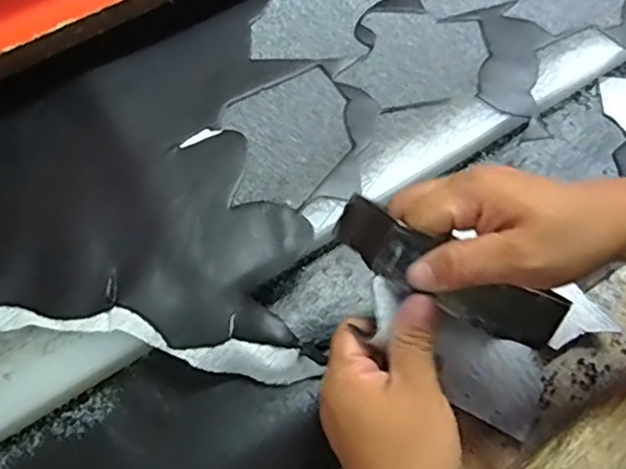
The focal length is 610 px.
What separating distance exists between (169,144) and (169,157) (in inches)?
0.50

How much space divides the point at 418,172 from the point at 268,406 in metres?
0.210

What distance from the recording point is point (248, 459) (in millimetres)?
408

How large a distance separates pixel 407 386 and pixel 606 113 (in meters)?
0.374

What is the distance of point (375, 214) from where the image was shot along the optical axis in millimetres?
360

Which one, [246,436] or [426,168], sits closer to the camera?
[246,436]

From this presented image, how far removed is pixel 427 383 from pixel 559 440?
4.92 inches

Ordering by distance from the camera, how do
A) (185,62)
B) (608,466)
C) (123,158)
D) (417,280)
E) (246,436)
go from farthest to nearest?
(185,62), (123,158), (246,436), (608,466), (417,280)

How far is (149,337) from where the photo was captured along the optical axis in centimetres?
40.9

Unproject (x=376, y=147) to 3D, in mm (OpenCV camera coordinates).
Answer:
(49, -72, 489)

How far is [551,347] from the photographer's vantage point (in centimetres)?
44.1

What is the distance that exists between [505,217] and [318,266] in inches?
7.51

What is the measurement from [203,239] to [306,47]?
0.204m

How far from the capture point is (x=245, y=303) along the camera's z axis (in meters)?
0.430

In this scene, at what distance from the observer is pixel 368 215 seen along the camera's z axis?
36.5 cm

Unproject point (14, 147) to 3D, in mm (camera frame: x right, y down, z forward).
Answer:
(-240, -70, 463)

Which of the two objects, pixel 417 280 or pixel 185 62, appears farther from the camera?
pixel 185 62

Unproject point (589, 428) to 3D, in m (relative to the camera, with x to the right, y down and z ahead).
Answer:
(0.169, 0.118, 0.399)

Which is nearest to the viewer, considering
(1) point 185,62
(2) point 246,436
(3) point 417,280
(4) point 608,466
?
(3) point 417,280

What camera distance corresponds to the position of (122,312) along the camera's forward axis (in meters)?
0.411

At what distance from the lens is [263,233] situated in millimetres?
448

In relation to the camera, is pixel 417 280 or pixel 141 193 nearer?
pixel 417 280

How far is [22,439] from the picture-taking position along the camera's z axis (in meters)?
0.410
